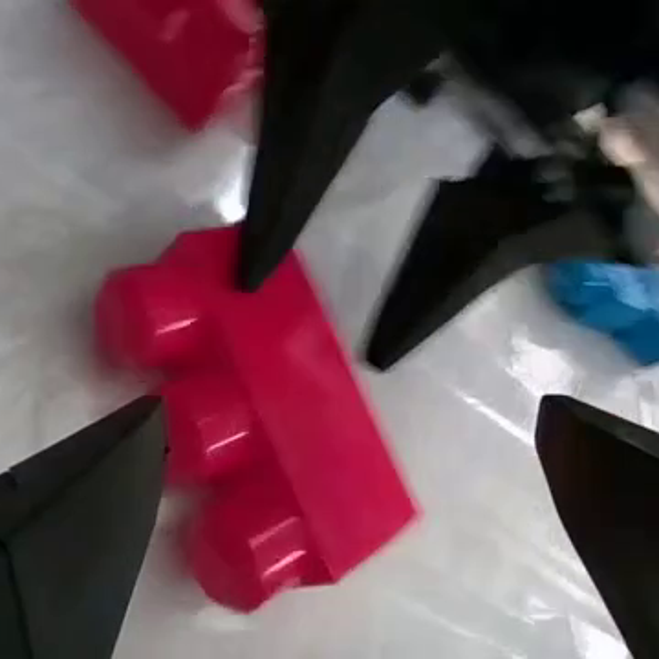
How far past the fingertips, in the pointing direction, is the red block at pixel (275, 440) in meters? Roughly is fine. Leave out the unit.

0.03

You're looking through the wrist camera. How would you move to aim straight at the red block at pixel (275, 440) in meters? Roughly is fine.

left: 0.01, down: 0.02

